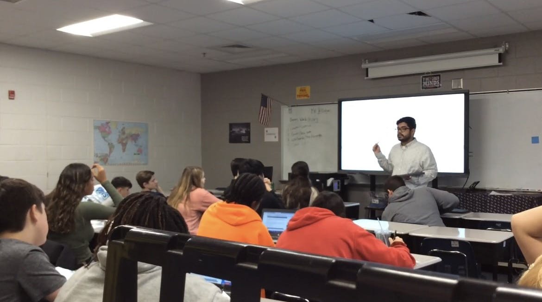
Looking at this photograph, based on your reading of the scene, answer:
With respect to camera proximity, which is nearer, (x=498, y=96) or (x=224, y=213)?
(x=224, y=213)

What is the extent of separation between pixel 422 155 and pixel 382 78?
1334 millimetres

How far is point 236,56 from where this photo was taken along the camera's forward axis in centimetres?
725

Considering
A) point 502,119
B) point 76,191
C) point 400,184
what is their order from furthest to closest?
point 502,119, point 400,184, point 76,191

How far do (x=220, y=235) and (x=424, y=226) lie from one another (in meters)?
2.22

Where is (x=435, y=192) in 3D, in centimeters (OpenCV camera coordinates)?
(148, 37, 459)

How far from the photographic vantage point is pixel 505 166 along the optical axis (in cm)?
584

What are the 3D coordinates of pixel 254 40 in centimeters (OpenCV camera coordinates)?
(-21, -135, 621)

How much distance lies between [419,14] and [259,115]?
3310mm

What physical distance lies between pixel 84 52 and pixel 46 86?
0.69 meters

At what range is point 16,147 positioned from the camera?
6.43 metres

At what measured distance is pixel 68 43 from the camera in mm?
6391

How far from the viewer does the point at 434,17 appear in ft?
16.9

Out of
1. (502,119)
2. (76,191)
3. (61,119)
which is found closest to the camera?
(76,191)

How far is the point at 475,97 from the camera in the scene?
601 centimetres

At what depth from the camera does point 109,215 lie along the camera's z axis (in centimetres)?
346

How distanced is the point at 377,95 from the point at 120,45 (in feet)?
11.1

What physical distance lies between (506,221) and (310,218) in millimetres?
2986

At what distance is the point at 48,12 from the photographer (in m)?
5.00

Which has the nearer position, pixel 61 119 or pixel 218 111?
pixel 61 119

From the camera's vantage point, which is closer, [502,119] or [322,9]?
[322,9]

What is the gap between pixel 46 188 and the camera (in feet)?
22.1

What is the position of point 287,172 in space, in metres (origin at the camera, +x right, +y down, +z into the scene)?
(0.26, 0.32, 7.70)
